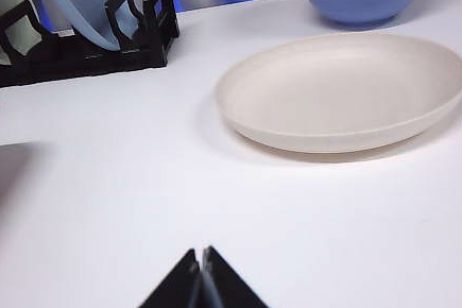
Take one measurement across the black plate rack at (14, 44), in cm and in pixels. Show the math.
Actual size ≈ 9.3 cm
Opposite edges: (9, 11), (22, 84)
Apparent size = √((22 − 9)² + (84 − 11)²) = 74 px
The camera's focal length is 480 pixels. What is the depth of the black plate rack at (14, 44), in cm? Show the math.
Depth = focal length × actual size / apparent size = 480 × 9.3 / 74 = 60.3 cm
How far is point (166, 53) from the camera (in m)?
0.602
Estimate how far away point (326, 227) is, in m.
0.291
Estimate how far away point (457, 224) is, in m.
0.273
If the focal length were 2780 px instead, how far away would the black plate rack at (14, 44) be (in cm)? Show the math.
Depth = focal length × actual size / apparent size = 2780 × 9.3 / 74 = 349.4 cm
